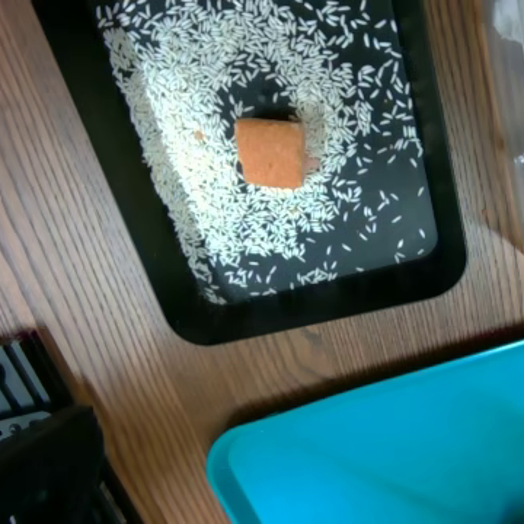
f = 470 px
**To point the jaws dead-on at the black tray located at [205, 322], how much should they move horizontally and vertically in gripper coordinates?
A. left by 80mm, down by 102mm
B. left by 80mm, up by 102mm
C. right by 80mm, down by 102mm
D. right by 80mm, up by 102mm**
A

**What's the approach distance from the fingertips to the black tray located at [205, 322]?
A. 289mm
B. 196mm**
B

